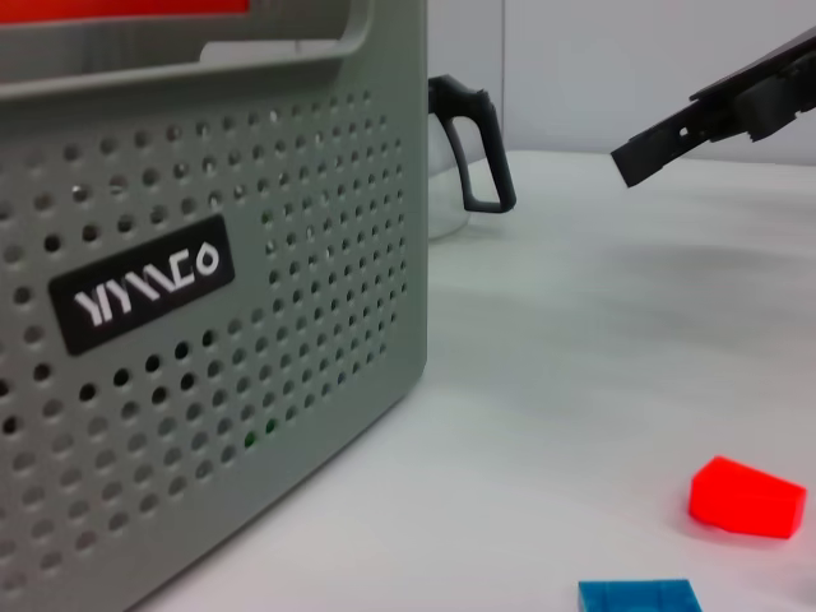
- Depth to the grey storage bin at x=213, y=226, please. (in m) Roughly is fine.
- Around 0.23 metres.
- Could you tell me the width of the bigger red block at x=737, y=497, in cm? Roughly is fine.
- The bigger red block at x=737, y=497: about 2 centimetres.
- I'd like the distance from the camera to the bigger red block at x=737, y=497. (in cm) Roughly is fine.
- Roughly 26 centimetres.
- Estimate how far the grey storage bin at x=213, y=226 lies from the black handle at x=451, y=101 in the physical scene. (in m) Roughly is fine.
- Approximately 0.37 metres.
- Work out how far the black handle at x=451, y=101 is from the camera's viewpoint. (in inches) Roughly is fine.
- It's about 22 inches away.
